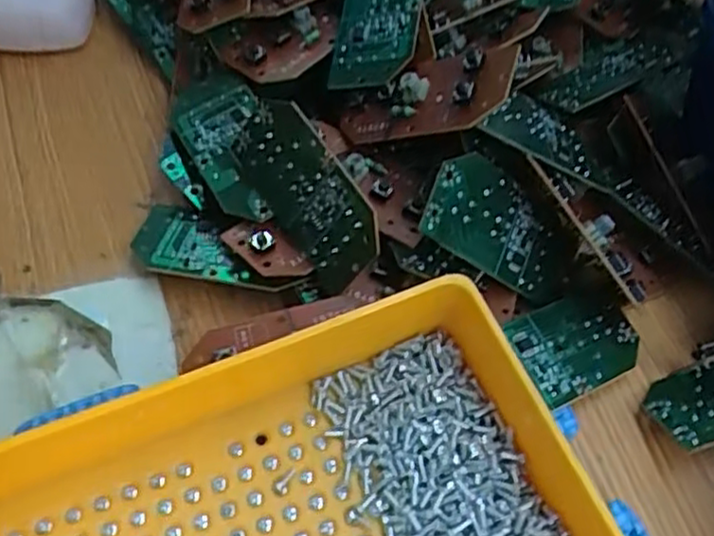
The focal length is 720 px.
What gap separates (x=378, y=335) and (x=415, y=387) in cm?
1.7

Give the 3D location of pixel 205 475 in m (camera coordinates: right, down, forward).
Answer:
(-0.039, 0.054, 0.185)

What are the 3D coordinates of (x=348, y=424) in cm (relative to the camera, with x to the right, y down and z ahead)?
(-0.2, 4.2, 19.2)

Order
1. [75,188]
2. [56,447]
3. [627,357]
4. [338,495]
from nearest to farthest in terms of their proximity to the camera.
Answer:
[56,447], [338,495], [627,357], [75,188]

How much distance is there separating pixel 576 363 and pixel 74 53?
0.737 feet

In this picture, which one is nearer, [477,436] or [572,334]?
[477,436]

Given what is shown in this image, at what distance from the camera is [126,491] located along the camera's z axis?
181mm

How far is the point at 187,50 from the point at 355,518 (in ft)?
0.585

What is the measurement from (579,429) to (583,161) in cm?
9.0

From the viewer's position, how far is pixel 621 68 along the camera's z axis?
0.270 metres

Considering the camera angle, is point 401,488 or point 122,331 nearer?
point 401,488

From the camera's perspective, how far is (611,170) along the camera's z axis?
0.252 metres

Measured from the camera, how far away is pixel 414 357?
0.656 feet

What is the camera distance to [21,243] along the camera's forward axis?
0.241 metres

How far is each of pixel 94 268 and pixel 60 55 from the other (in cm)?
9.9

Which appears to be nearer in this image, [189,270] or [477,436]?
[477,436]

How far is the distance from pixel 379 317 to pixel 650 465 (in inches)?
3.91

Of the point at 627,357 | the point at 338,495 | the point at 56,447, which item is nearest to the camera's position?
the point at 56,447

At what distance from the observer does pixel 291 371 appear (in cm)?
18.6

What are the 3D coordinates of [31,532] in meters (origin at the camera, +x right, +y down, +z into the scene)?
(-0.079, 0.065, 0.175)

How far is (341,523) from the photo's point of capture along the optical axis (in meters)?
0.181

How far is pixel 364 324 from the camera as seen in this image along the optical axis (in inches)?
7.26

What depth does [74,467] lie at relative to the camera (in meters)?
0.176
